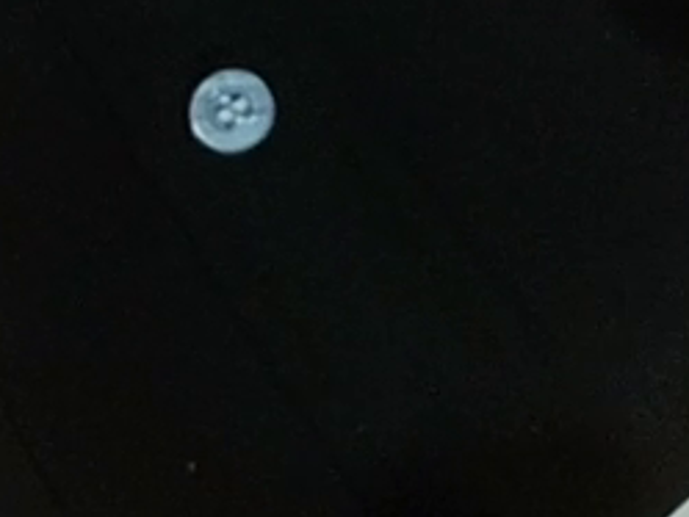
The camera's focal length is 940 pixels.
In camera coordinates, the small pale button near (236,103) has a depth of thirteen centimetres.
